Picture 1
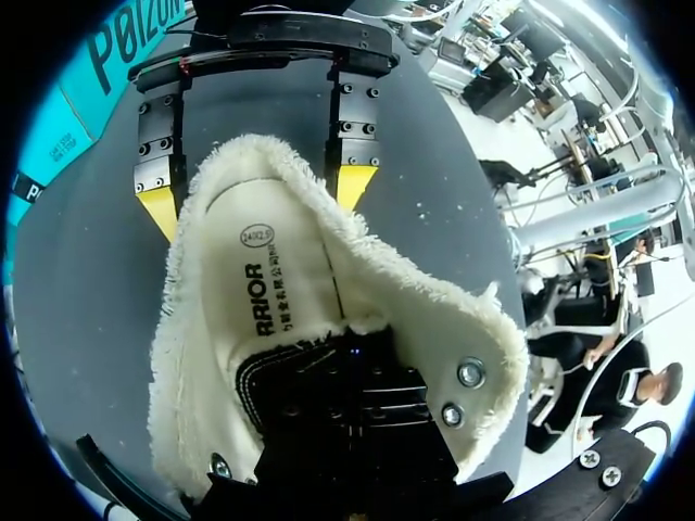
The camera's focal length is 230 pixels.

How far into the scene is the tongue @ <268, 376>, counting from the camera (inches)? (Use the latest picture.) 3.3 in.
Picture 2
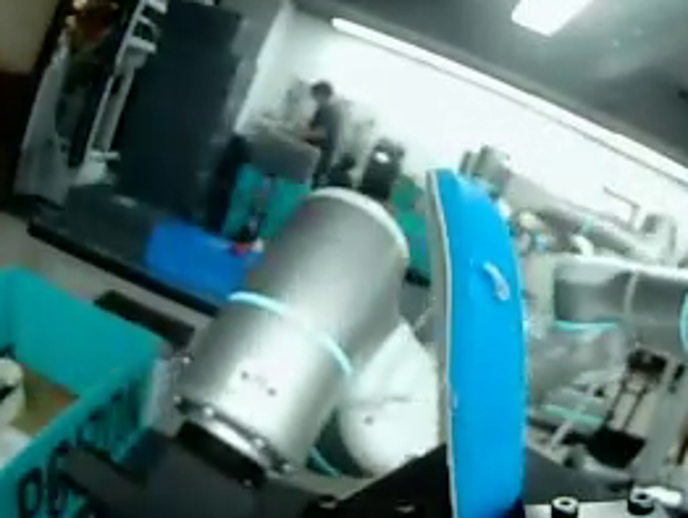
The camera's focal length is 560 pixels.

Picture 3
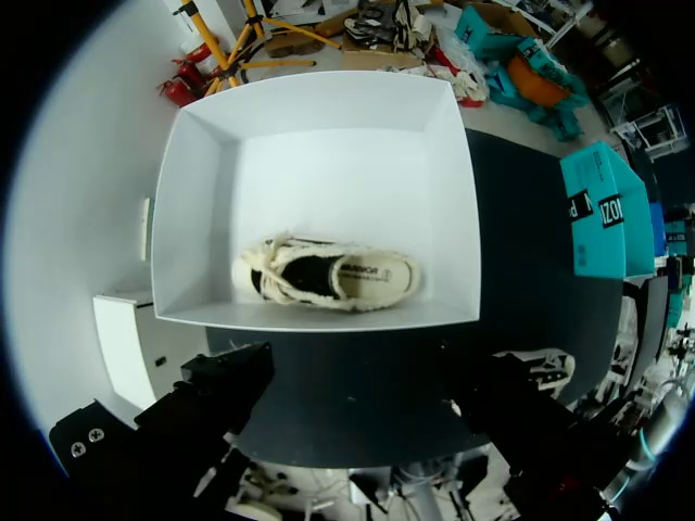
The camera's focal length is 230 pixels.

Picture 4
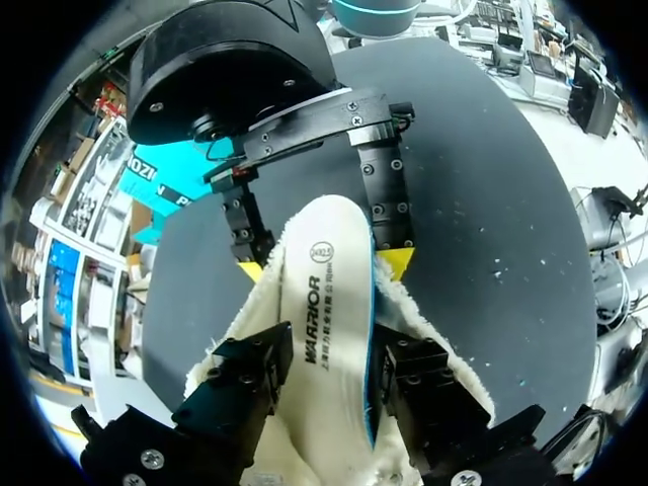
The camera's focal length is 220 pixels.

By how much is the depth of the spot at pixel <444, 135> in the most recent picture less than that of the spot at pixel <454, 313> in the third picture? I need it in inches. 2.6 in.
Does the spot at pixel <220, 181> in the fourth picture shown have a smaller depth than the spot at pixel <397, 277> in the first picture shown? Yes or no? No.
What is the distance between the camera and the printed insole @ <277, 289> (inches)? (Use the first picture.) 4.1 in.
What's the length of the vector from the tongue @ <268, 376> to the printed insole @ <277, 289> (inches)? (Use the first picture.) 1.6 in.
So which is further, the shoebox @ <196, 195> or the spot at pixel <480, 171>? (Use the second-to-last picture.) The spot at pixel <480, 171>.
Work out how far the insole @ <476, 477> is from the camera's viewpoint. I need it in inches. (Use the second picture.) 3.3 in.
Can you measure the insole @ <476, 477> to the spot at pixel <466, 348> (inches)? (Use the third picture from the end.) 0.8 in.
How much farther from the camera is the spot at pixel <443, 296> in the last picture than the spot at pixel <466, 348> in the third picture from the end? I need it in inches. 1.7 in.
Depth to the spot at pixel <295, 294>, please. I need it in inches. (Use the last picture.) 4.8 in.
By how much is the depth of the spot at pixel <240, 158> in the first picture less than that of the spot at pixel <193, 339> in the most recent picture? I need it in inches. 4.4 in.
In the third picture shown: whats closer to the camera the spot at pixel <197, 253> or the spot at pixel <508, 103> The spot at pixel <197, 253>.
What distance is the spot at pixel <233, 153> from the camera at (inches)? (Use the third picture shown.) 13.4 in.
